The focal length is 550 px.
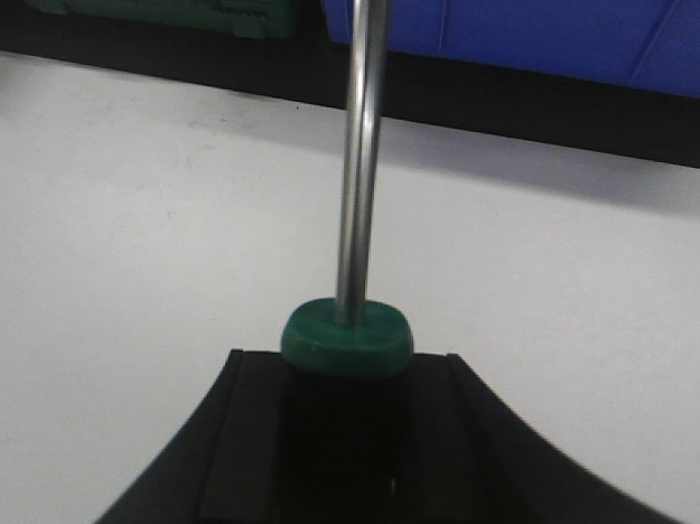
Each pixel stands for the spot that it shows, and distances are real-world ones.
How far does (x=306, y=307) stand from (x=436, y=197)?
1.599 ft

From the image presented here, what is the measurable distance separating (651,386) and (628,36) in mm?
318

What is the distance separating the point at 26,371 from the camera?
50.5cm

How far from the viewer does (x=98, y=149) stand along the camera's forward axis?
623mm

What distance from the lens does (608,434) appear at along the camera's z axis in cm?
45.9

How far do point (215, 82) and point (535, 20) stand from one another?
359 millimetres

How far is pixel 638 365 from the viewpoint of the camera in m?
0.48

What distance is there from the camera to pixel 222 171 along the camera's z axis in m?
0.60

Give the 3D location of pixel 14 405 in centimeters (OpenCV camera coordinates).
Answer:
(-29.2, 12.5, 49.1)

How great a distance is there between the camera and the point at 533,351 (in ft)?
1.62

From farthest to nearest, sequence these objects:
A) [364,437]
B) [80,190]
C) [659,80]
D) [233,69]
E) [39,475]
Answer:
[233,69], [80,190], [659,80], [39,475], [364,437]

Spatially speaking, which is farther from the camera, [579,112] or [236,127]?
[236,127]

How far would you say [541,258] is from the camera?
536mm

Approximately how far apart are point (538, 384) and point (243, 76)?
46.0cm

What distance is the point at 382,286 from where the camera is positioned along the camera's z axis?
0.53 m

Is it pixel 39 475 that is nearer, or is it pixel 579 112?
pixel 39 475

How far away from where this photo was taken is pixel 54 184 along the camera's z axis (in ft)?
1.98

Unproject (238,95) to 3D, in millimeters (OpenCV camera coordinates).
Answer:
(-132, -196, 651)

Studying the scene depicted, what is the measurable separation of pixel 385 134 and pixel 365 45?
20.63 inches

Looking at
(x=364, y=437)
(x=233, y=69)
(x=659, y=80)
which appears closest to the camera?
(x=364, y=437)

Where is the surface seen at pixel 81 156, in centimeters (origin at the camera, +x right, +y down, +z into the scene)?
(-29.9, -11.8, 61.9)

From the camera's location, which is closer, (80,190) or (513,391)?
(513,391)

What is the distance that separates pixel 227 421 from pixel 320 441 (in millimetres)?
17
